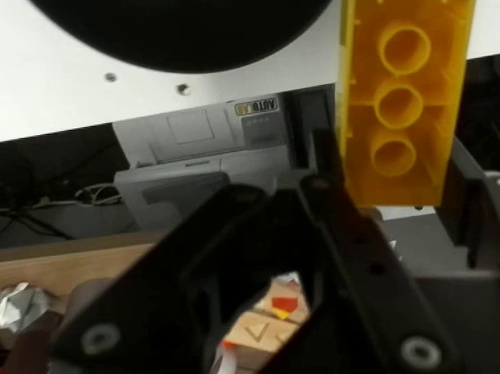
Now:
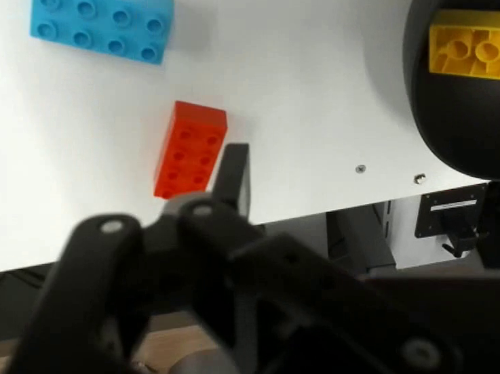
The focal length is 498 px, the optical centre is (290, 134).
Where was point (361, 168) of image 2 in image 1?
[110, 76]
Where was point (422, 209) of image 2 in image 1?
hidden
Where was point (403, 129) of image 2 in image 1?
hidden
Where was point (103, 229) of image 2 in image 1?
on the gripper
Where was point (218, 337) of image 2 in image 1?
on the gripper
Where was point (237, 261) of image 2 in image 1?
on the gripper
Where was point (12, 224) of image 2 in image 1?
out of view
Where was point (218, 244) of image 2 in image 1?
on the gripper
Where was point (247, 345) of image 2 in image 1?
on the gripper
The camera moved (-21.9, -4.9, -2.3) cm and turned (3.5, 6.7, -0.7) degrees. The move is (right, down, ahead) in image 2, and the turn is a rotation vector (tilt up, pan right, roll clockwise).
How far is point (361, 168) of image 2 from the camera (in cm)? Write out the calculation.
Same point in image 1: (110, 76)
Lens distortion: small
Without the rotation = (110, 76) rotated by (-3.5, -6.7, 0.7) degrees = (43, 102)
Parallax in x = 43 - 361 = -318 px
Pixels from centre = 43 - 290 = -247 px
Depth = (focal length * move right - pixels from centre * move ahead) / parallax = (498 * (-21.9) - (-247) * (-2.3)) / (-318) = (-10906.2 - 568.1) / (-318) = -11474.3 / (-318) = 36.1 cm
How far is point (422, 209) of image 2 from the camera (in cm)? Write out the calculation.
Same point in image 1: hidden, so can't triangulate
Estimated depth ≈ 100.5 cm
